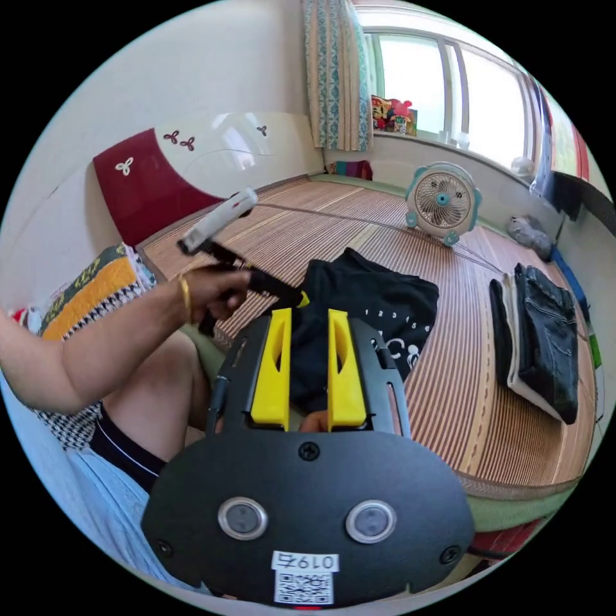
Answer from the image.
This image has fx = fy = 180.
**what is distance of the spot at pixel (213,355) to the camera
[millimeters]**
about 376 mm

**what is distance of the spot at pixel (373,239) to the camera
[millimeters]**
about 603 mm

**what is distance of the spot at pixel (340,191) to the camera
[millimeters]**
about 1099 mm

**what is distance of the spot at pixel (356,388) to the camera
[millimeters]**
about 69 mm

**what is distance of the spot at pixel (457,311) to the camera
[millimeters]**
about 372 mm

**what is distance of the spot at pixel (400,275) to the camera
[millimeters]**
about 427 mm

